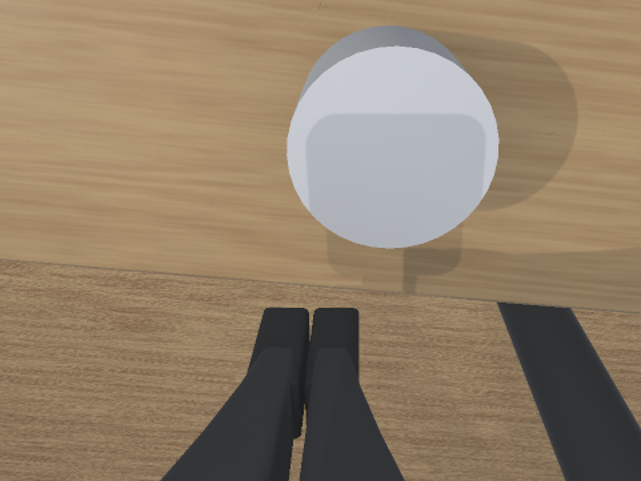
Can you measure the cap near (391, 139) to the surface at (477, 325)?
A) 122 cm B) 14 cm C) 28 cm D) 59 cm
A)
distance camera the cap near (391, 139)
A) 11 cm B) 21 cm C) 68 cm D) 38 cm
A)
Which of the surface at (321, 39) or the surface at (584, 297) is the shorter distance from the camera?
A) the surface at (321, 39) B) the surface at (584, 297)
A)
From the camera's point of view, which is nearer: the surface at (477, 325) or the surface at (164, 216)?
A) the surface at (164, 216) B) the surface at (477, 325)
A)
How far is the surface at (164, 216) from the surface at (311, 195)?
A) 3 cm B) 6 cm
B)
Looking at this photo, what's the depth of the surface at (311, 195)?
A) 42 cm B) 12 cm C) 23 cm
B)
Is the gap between the camera and the surface at (125, 427) smaller than 70 cm?
A) Yes B) No
B)
